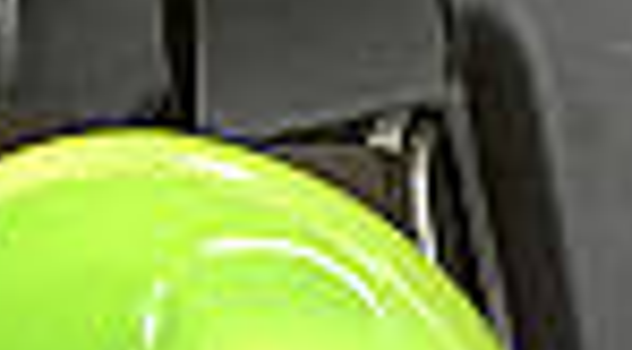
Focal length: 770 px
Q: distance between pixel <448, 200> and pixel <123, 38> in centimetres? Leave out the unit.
27.8

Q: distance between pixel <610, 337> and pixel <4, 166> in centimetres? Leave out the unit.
31.3

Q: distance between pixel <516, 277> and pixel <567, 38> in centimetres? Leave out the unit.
12.4

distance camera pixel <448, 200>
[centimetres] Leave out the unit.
34.8

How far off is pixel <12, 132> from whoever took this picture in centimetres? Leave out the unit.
16.5

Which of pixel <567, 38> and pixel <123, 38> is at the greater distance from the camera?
pixel <123, 38>

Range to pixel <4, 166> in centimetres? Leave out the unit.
11.9

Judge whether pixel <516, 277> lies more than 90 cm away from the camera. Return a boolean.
false

